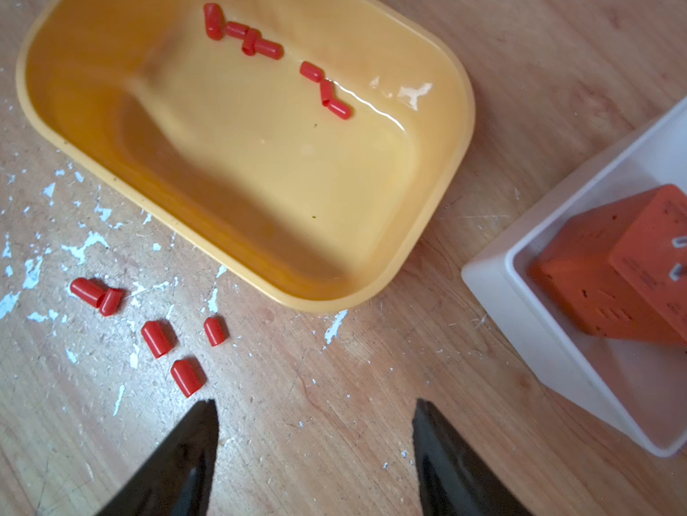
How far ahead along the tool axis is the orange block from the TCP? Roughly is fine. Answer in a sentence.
The fingertips would draw even with the orange block after a forward move of 71 millimeters.
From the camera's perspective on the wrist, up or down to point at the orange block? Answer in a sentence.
To point right at the orange block, the image-frame shift for the gripper is up.
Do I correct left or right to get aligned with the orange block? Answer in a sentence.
Measured against the claw, the orange block lies right.
